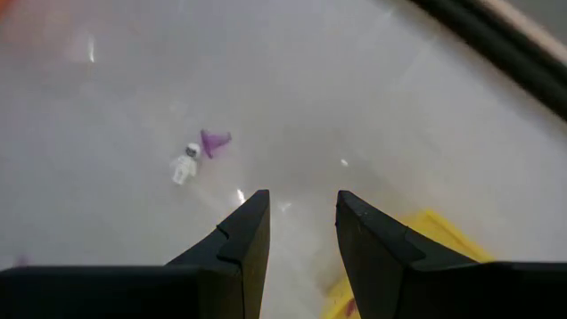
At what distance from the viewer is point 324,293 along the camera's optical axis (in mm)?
230

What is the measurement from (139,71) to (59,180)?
0.380 feet

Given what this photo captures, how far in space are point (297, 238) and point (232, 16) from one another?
0.183 metres

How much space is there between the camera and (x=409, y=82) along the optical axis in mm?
222

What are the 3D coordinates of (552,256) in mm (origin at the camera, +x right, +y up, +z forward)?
(202, -73, 219)

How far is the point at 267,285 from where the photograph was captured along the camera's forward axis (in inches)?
9.15

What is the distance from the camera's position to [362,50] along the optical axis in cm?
22.4

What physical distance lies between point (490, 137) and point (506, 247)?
8.4 cm

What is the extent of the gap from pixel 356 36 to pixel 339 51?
1.7 centimetres

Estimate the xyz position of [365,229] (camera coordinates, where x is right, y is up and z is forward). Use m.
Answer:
(0.022, -0.019, 0.079)

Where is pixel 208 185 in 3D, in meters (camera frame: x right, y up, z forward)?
(-0.061, -0.021, 0.234)

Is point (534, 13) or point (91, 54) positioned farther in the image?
point (91, 54)

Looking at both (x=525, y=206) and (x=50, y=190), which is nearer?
(x=525, y=206)

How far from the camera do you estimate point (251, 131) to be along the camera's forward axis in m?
0.231

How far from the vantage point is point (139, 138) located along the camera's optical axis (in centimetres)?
23.7

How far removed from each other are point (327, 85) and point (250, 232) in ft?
0.578

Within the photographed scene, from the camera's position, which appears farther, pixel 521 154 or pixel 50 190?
pixel 50 190

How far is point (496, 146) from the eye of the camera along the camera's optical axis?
219mm

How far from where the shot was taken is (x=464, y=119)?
221 mm

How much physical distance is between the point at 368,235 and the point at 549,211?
0.226 metres

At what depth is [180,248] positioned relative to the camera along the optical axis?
0.237 metres
